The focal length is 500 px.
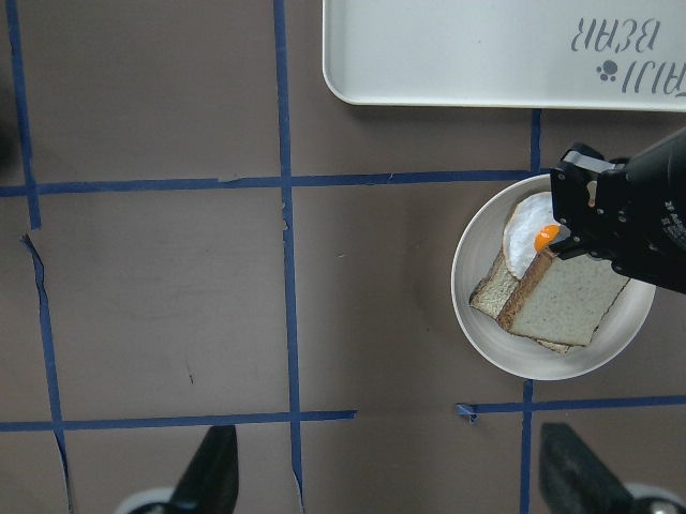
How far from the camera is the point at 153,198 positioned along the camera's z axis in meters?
0.48

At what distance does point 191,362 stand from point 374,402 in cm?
19.1

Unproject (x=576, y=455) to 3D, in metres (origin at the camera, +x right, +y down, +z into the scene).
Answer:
(0.058, 0.049, 0.124)

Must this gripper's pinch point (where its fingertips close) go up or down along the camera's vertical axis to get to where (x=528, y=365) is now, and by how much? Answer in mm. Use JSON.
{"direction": "down", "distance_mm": 48}

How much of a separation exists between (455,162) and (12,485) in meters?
0.56

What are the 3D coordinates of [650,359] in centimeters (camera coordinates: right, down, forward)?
(31.7, 10.4, 51.6)

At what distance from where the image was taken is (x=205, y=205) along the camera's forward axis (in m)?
0.48

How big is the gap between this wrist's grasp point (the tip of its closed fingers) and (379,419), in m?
0.37

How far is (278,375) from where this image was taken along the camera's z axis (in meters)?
0.51

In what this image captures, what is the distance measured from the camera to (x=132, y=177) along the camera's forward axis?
0.47m

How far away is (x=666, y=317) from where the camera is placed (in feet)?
1.68

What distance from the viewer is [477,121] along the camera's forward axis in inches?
18.73

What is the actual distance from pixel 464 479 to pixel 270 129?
1.352ft

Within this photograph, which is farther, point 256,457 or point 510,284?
point 256,457

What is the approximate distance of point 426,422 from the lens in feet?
1.70

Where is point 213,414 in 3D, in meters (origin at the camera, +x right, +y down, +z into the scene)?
(-0.135, 0.160, 0.510)

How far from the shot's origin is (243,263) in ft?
1.60

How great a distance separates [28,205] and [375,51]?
36.1 cm

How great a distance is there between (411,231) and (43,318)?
1.224 ft

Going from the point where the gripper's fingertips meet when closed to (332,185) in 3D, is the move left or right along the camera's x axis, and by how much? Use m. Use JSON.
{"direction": "left", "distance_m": 0.025}

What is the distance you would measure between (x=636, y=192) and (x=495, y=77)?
0.23 metres

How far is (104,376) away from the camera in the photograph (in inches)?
19.72

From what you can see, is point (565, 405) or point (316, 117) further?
point (565, 405)

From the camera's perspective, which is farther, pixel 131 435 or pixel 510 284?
pixel 131 435

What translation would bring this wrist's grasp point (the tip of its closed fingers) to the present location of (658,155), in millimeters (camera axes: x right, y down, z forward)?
(153, -112, 102)
